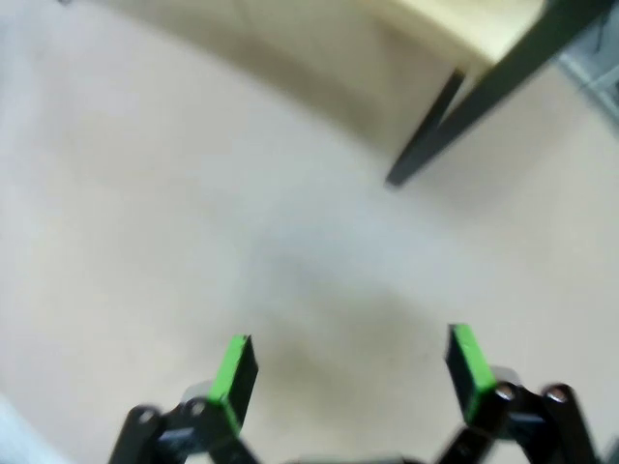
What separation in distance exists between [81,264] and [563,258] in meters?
0.377

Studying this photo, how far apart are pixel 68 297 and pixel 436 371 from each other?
0.284 m

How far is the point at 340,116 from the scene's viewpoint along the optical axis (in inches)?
9.29

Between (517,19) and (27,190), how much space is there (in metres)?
0.347

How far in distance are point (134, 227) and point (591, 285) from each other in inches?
14.45

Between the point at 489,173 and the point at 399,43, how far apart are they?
122 millimetres

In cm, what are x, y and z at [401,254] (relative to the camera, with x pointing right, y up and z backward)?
(6.7, -0.9, -23.0)

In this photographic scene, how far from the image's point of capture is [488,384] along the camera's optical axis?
3.47 inches

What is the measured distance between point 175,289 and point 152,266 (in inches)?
0.94

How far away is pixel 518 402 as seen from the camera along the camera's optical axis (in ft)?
0.262

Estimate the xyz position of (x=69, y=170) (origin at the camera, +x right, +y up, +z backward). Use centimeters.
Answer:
(-18.9, 5.7, -23.8)

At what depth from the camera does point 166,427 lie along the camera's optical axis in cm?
8.3

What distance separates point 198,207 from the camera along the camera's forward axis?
23.4 cm

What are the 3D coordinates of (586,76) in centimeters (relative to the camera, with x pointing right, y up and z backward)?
(27.4, 15.9, -23.1)

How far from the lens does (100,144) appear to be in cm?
23.8

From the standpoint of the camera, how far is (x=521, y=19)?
8.2 centimetres

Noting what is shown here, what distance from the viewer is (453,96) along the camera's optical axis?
23.5 cm

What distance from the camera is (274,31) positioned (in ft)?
0.791
